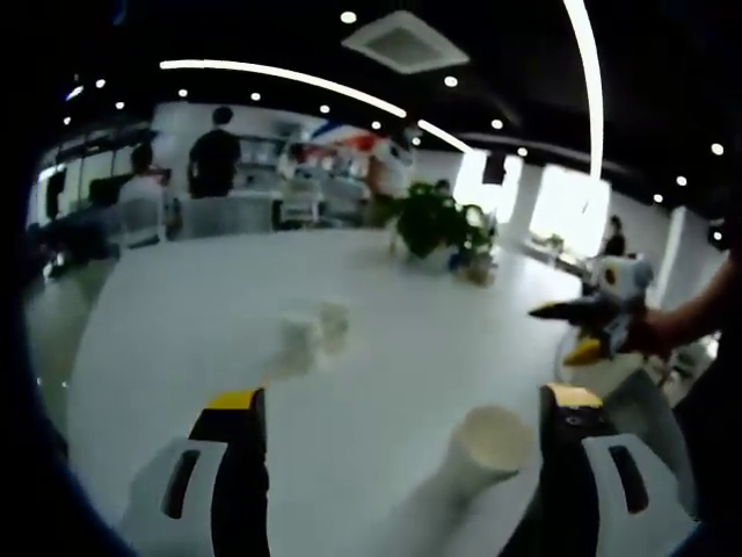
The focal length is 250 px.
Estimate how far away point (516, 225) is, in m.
4.62
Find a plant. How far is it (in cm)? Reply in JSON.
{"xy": [431, 221], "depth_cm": 76.4}
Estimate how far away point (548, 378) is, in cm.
39.8
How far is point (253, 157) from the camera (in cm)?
364.0
